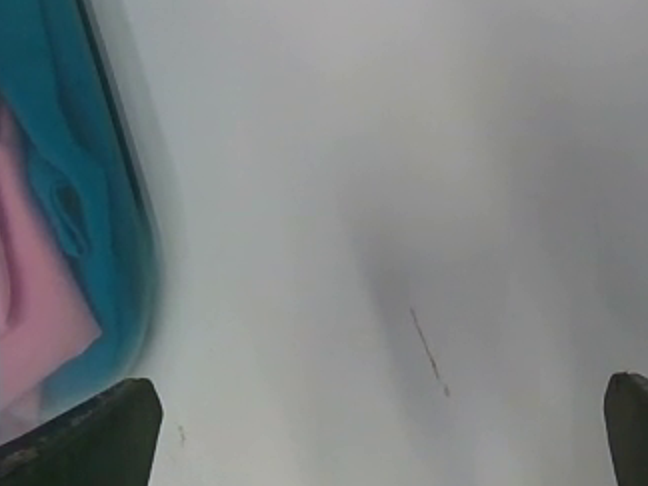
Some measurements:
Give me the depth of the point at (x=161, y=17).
~11.1 in
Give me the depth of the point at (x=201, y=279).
~11.0 in
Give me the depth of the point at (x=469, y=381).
~7.5 in
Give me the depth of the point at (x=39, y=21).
~11.5 in
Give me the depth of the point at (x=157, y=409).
~6.1 in
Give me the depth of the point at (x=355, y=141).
~8.4 in
